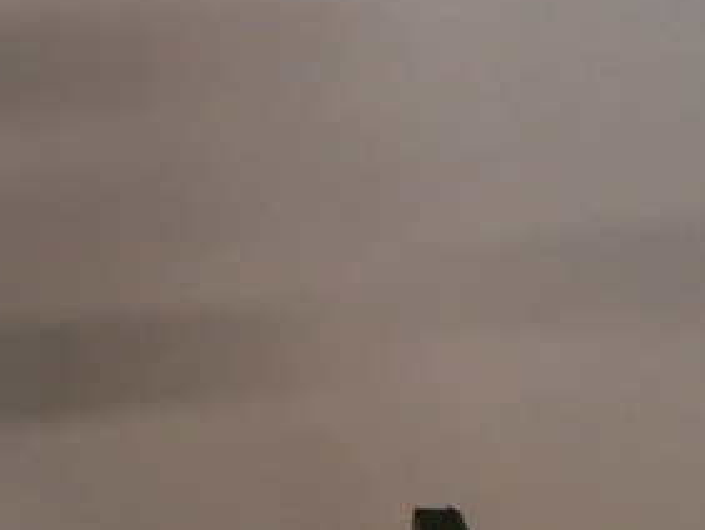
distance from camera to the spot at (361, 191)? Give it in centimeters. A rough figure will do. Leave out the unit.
28

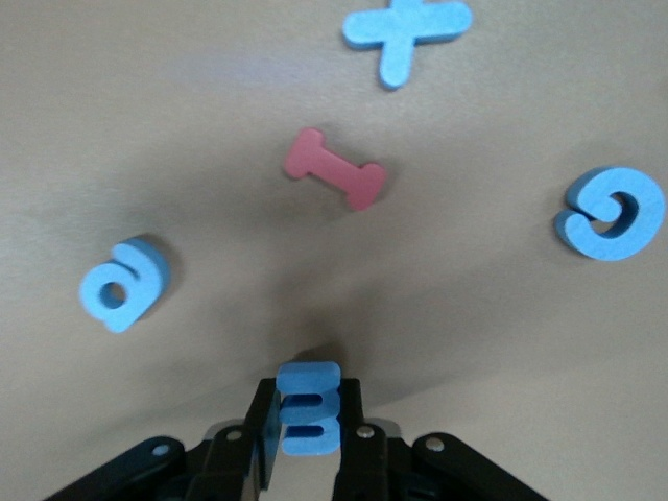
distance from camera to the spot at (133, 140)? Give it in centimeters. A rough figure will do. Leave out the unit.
14

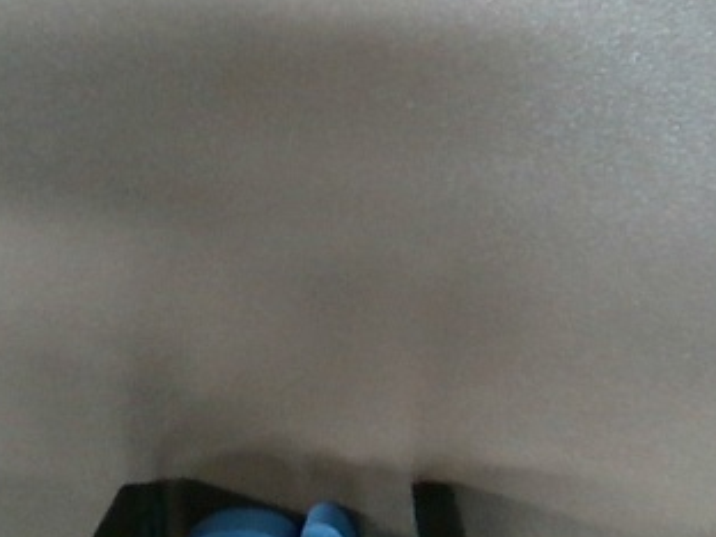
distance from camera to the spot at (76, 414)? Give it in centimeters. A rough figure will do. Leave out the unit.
16

